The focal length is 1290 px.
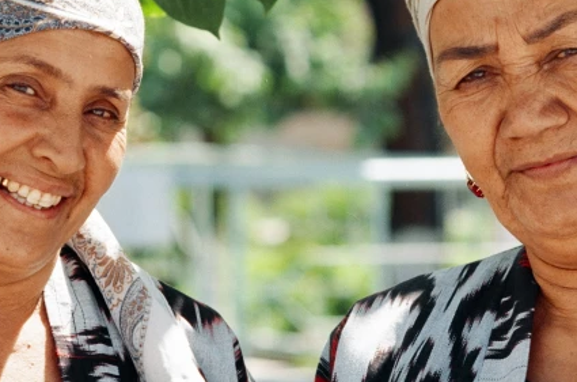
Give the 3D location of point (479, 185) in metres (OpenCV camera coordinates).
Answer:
(0.36, -0.01, 2.44)

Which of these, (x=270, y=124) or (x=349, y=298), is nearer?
(x=349, y=298)

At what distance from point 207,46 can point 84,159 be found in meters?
10.2

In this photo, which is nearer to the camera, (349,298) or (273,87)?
(349,298)

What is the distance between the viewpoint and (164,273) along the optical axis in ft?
34.5

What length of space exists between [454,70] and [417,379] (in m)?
0.61

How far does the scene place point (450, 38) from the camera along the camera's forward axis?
2377mm

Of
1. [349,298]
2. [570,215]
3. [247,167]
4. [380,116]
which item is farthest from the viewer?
[380,116]

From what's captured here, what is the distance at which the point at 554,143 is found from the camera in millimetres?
2252

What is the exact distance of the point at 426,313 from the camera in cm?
263

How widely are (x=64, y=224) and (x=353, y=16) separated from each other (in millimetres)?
19409

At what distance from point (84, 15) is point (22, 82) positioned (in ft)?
0.54

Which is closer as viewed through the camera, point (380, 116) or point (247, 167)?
point (247, 167)

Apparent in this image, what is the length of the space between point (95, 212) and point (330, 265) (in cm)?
809

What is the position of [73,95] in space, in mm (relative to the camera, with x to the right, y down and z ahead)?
(-392, -174, 2355)

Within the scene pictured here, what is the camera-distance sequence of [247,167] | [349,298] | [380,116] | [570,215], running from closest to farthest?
1. [570,215]
2. [247,167]
3. [349,298]
4. [380,116]

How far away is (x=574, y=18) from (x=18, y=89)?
1.00 meters

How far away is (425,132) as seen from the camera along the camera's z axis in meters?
13.3

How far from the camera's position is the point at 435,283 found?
8.84ft

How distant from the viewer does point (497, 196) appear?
93.4 inches

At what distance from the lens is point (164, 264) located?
34.4ft

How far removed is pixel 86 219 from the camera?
252 centimetres

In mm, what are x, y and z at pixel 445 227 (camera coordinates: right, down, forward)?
(1328, 308, 10949)
